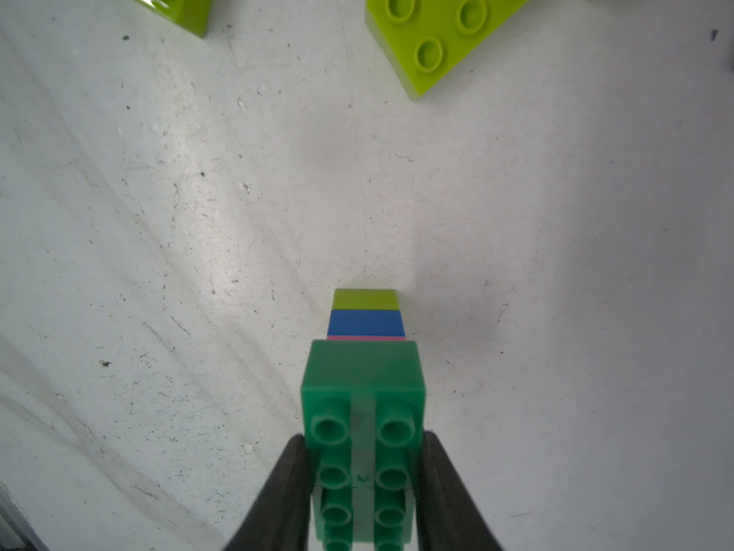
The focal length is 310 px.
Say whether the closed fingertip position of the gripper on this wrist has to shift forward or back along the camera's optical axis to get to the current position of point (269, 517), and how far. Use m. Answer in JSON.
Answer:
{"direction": "back", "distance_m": 0.031}

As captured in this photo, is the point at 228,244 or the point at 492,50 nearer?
the point at 492,50

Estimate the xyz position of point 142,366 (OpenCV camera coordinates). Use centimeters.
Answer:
(-12.8, 4.8, 17.3)

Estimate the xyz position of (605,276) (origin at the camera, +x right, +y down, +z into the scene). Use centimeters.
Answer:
(11.9, 0.0, 15.5)

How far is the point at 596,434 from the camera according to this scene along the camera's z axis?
7.72 inches

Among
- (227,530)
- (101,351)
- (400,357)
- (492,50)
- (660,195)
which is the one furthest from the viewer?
(227,530)

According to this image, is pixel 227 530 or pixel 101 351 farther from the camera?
pixel 227 530

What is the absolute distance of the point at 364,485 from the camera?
0.094 m

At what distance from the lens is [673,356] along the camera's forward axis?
174mm

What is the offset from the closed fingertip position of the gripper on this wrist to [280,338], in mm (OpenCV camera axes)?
(-46, -19, 72)

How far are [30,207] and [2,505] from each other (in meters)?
0.232

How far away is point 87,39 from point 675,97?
231mm

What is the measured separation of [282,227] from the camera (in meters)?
0.144

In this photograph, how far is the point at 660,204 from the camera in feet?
0.465

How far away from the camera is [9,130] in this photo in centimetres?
12.6

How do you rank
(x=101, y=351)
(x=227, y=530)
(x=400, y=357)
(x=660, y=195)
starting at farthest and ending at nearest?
1. (x=227, y=530)
2. (x=101, y=351)
3. (x=660, y=195)
4. (x=400, y=357)

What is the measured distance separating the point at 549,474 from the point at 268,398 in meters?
0.194

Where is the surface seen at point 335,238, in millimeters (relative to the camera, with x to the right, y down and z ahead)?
(-15, -16, 146)

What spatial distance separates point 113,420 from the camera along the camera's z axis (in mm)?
188

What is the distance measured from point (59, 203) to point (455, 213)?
7.13 inches

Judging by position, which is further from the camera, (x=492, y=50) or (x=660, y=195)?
(x=660, y=195)

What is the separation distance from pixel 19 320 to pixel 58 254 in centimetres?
5.0

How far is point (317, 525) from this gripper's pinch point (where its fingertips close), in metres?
0.028

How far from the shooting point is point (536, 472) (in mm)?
209

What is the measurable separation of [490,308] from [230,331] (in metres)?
0.138

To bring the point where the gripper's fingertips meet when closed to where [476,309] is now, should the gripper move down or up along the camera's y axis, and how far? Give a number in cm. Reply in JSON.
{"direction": "up", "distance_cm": 3.4}

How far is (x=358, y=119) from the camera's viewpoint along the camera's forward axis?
0.416 feet
